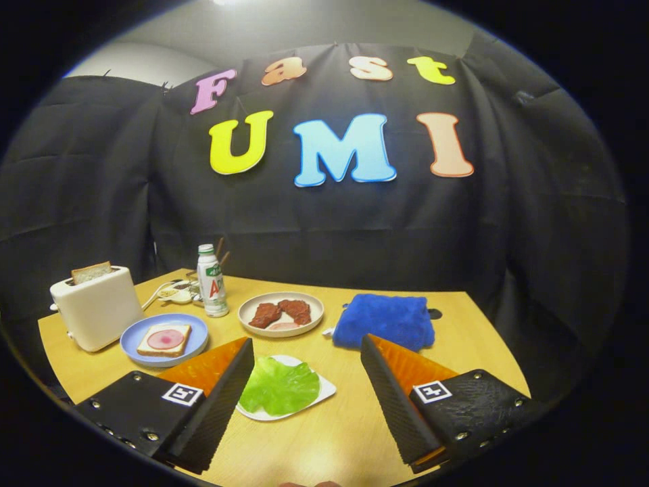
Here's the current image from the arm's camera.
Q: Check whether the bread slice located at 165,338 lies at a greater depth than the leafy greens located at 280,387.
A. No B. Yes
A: B.
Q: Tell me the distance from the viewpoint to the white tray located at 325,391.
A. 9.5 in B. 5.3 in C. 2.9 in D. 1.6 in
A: A.
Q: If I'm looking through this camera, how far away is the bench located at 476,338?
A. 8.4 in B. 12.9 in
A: B.
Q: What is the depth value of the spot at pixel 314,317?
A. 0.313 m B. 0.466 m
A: B.
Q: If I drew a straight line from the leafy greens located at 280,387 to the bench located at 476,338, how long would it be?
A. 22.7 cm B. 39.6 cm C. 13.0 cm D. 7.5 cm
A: B.
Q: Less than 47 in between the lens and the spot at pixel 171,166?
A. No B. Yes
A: B.
